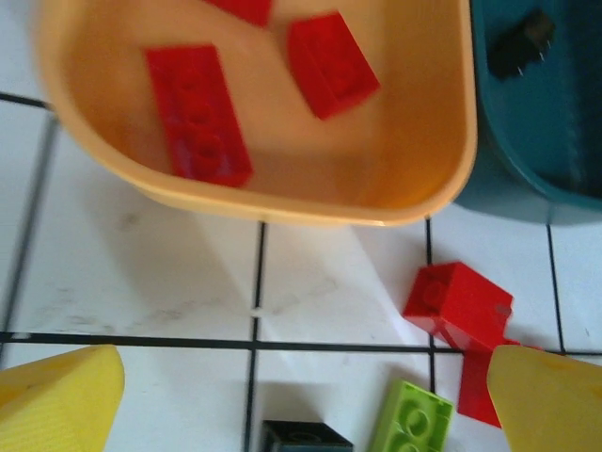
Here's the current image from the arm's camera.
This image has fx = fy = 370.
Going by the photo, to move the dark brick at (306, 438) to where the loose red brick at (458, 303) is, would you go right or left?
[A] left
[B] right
B

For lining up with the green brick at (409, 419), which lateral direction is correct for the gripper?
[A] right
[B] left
A

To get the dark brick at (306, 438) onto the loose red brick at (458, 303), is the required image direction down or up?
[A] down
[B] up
B

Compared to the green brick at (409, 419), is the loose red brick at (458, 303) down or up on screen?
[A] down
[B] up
B

